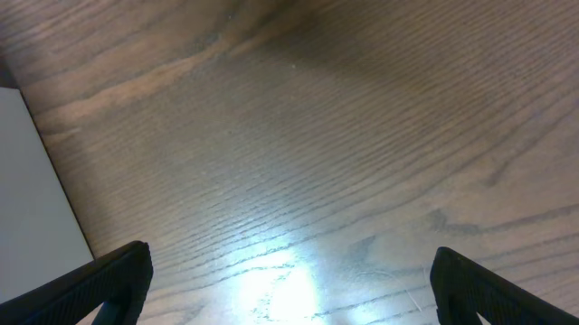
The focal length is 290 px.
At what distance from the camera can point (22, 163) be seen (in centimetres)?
22.8

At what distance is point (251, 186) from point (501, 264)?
0.22m

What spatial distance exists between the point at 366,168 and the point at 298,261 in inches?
3.81

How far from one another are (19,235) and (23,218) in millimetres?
13

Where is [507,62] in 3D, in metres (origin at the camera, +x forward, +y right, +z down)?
(0.222, 0.168, -0.075)

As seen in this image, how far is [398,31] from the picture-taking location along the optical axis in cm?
22.2

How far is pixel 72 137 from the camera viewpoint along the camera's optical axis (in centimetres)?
24.4

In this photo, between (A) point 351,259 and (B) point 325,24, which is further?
(A) point 351,259

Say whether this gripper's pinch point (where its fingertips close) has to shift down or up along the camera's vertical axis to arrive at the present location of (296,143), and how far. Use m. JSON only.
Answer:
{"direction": "up", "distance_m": 0.049}

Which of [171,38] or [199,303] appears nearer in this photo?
[171,38]

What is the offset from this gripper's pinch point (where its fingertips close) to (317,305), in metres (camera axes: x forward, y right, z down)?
(0.158, 0.026, 0.090)

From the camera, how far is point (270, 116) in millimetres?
235

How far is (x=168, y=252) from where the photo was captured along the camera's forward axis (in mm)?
253

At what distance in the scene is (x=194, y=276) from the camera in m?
0.26

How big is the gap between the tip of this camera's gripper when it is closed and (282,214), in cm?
15.0

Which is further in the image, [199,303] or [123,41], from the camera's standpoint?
[199,303]

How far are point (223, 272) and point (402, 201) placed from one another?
0.533ft

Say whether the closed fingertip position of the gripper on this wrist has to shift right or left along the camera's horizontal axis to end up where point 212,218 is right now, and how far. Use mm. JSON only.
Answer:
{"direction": "left", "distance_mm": 63}

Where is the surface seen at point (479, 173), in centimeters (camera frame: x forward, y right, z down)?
(23.3, 15.4, 1.0)

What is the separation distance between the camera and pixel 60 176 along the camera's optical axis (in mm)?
249

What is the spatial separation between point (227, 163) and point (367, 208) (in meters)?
0.12

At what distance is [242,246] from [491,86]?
236 millimetres

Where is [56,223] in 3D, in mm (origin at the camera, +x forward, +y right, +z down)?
(236, -187, 51)

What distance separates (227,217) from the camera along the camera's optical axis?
0.809 ft

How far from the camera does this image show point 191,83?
23.4 cm
